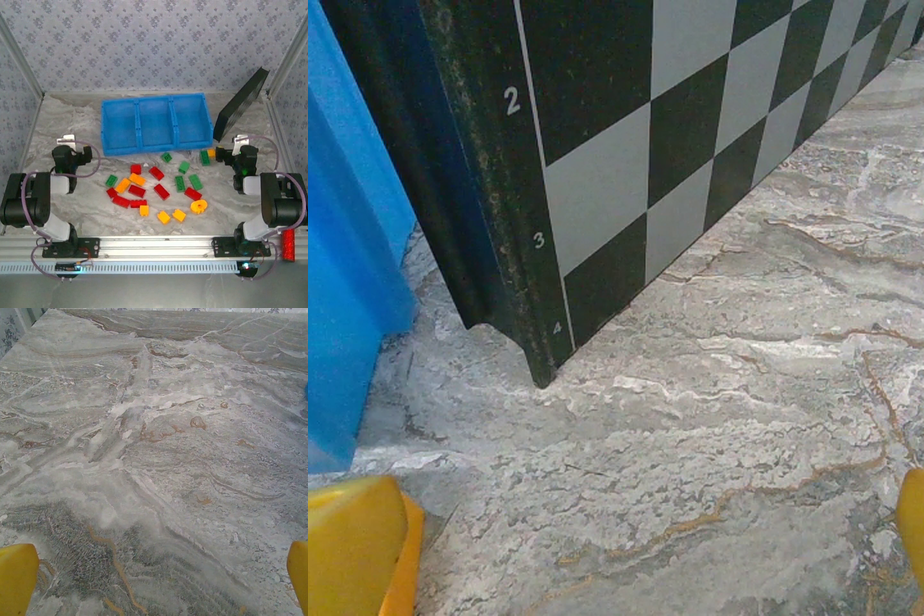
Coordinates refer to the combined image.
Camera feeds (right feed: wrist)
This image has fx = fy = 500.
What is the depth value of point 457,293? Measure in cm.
17.5 cm.
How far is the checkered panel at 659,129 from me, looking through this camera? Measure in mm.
I'd say 147 mm.
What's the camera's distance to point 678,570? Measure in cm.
It's about 13.8 cm away.
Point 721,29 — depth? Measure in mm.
Somewhere near 147 mm.
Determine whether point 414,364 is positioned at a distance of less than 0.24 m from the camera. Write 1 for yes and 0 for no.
1
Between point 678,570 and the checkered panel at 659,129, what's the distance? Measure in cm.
I get 12.6 cm.
